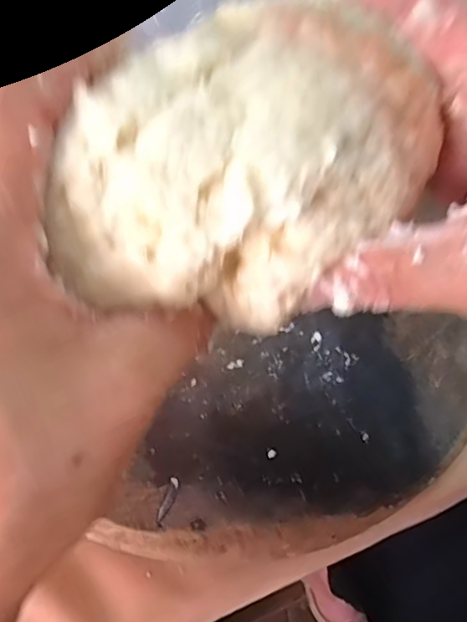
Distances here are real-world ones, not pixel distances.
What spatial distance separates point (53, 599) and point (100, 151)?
0.230m

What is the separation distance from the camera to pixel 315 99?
0.118 m

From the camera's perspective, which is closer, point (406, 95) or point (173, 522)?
point (406, 95)

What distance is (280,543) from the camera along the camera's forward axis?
9.67 inches

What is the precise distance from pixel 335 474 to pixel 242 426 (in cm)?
5.2

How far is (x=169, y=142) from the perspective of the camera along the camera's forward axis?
114 millimetres

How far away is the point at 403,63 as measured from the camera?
129 mm

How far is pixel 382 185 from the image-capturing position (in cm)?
13.0

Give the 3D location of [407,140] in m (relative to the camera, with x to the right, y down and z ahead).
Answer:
(0.045, -0.045, 0.132)

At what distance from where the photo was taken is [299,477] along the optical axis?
0.256 metres

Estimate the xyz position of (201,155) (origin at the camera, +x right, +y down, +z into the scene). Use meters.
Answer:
(-0.007, -0.036, 0.115)

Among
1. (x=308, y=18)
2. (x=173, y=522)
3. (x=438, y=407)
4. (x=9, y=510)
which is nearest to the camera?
(x=9, y=510)

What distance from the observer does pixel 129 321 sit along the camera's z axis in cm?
13.0

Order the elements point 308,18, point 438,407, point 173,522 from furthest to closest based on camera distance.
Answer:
point 438,407 → point 173,522 → point 308,18

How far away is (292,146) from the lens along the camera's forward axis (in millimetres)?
116

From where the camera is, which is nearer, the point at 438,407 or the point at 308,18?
the point at 308,18

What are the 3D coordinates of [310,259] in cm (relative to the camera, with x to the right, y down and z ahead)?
(2.0, -1.3, 13.0)

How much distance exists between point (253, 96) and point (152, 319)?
2.39 inches

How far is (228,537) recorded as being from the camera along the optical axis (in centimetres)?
24.3

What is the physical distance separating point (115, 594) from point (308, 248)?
21.7 centimetres

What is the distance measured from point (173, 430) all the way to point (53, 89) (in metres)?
0.191

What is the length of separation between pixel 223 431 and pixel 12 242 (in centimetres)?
18.2
